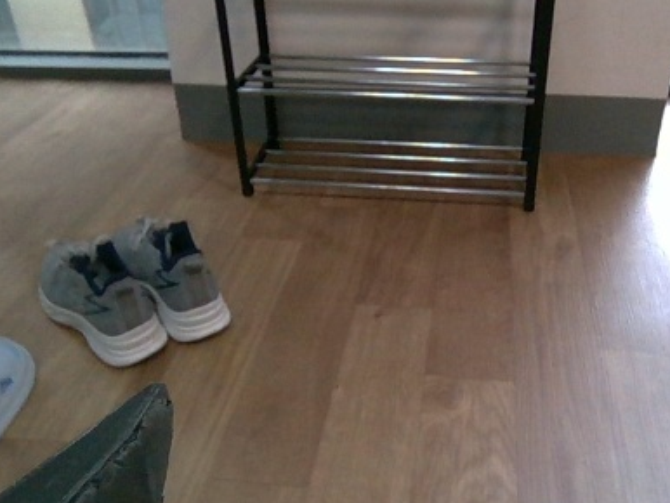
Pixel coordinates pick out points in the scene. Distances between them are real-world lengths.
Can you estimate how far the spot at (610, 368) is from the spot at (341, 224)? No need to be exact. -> around 521 mm
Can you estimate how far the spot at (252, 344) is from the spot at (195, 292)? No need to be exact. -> around 101 mm
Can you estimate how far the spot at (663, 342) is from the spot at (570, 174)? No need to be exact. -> around 514 mm
